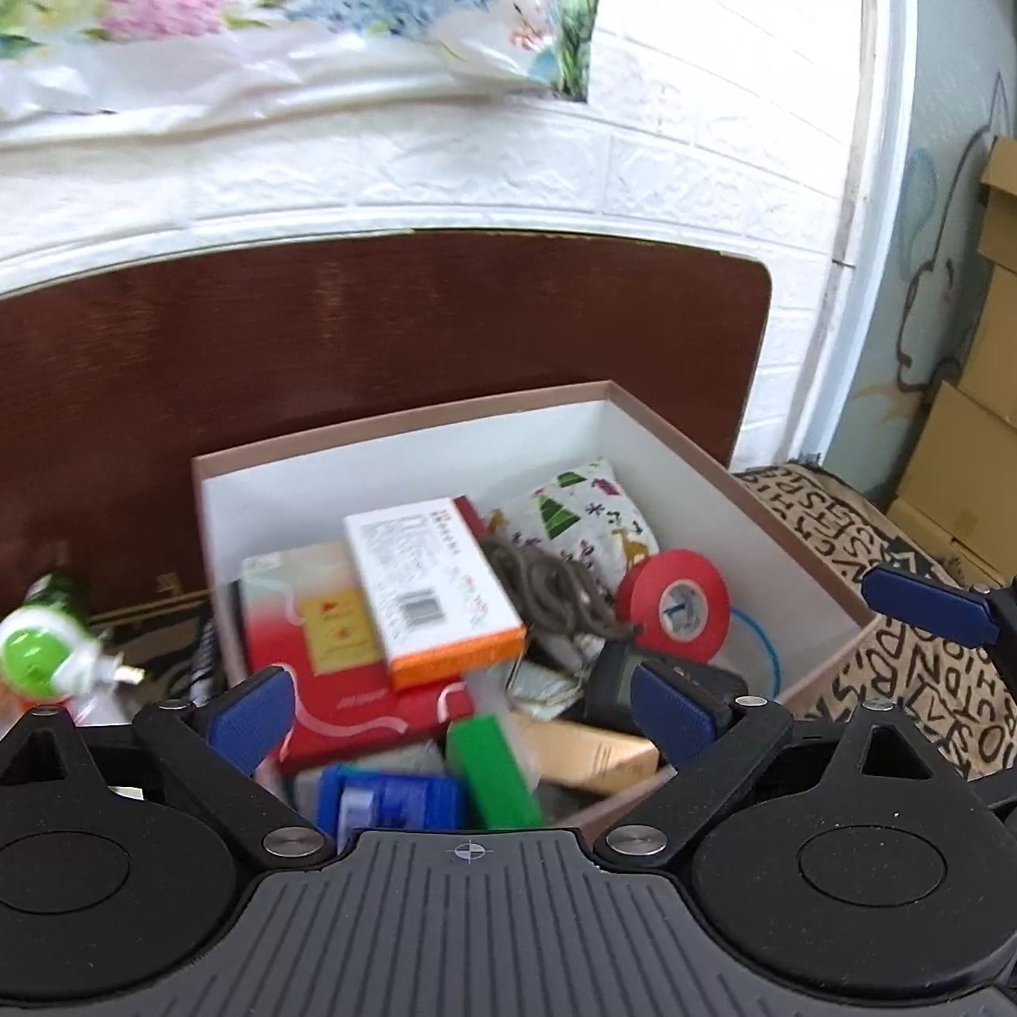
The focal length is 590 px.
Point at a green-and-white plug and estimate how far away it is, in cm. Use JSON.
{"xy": [38, 653], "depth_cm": 25.9}
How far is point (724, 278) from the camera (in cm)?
43.9
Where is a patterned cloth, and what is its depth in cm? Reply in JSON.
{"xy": [911, 681], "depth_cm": 36.9}
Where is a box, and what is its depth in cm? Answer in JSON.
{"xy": [739, 500], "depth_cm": 34.1}
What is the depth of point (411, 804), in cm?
21.1
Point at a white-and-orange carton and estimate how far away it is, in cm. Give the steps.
Location: (433, 590)
Opposite edges: (369, 608), (491, 568)
Apparent span = √((491 − 369)² + (608 − 568)²) = 128 px
Real span ≈ 7.0 cm
Depth = focal length × real span ÷ apparent span = 590 × 7.0 ÷ 128 = 32.3 cm
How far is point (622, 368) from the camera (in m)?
0.445
